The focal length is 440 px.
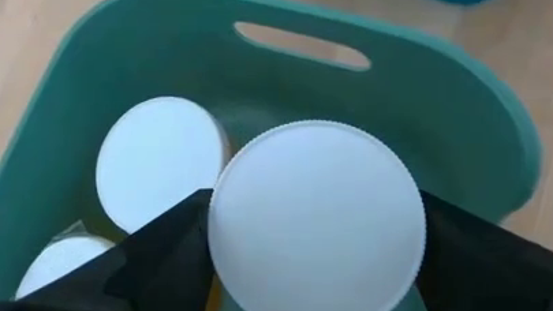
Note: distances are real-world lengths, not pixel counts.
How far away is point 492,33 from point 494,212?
0.098 meters

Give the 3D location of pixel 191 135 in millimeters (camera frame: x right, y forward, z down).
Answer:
(-26, 134, -6)

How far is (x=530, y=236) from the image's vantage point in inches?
6.38

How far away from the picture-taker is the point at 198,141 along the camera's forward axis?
5.23 inches

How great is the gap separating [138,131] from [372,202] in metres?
0.081

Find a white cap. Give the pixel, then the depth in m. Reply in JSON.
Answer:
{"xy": [316, 227], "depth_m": 0.091}

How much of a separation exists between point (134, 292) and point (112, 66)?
11.2 cm

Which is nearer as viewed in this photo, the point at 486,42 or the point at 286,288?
the point at 286,288

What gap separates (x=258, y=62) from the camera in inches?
6.09

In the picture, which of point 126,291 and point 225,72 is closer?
point 126,291

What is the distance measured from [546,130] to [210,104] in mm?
133

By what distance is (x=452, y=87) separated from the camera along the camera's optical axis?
11.1cm

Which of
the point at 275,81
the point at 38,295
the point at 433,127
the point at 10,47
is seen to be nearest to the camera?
the point at 38,295

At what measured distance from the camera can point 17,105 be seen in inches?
9.88

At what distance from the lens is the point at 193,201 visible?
0.098 metres

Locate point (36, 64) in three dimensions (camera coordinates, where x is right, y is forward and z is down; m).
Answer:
(-0.141, 0.254, -0.053)

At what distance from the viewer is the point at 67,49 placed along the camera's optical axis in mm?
141

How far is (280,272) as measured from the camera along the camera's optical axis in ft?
0.296
